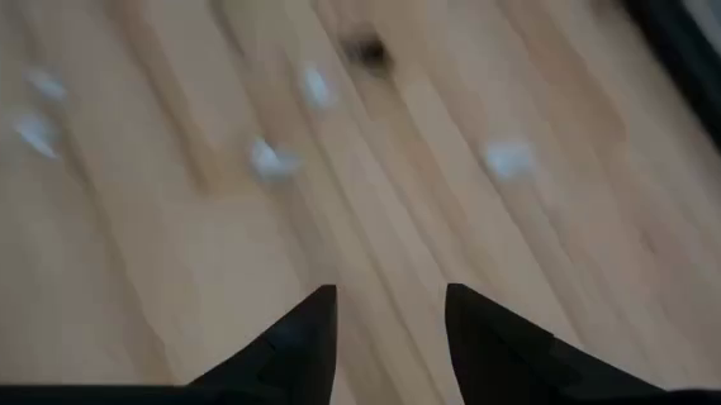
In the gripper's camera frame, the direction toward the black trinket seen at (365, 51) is up.
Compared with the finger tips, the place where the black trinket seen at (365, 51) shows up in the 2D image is higher.
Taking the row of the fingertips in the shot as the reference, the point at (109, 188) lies above it.
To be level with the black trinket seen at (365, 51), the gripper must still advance 0.222 m.
